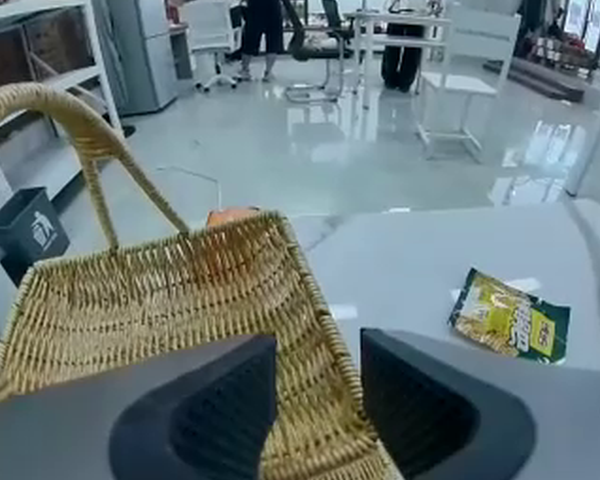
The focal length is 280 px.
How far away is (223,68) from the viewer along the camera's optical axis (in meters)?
3.469

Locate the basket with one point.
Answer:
[153,295]

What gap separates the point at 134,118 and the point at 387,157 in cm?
223.3

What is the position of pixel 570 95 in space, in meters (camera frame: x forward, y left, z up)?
(2.546, -3.642, 1.795)

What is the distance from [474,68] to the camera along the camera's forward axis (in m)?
3.736

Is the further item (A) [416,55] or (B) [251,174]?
(A) [416,55]

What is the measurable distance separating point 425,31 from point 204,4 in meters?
2.154

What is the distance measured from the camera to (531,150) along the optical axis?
1.611 m

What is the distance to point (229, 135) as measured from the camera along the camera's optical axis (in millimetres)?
1850

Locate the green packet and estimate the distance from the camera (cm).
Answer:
(508, 316), 34.3 cm

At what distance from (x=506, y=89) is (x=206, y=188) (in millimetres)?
3825

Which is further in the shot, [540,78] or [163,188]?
[540,78]

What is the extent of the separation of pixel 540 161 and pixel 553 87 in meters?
2.699

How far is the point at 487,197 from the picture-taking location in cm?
124.4

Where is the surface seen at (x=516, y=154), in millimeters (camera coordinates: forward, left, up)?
(1563, -1463, 537)

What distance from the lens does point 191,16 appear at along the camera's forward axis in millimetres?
2176

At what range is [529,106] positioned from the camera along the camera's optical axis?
2353mm

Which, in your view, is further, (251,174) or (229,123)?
(229,123)

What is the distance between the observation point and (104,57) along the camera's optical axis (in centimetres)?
157.1
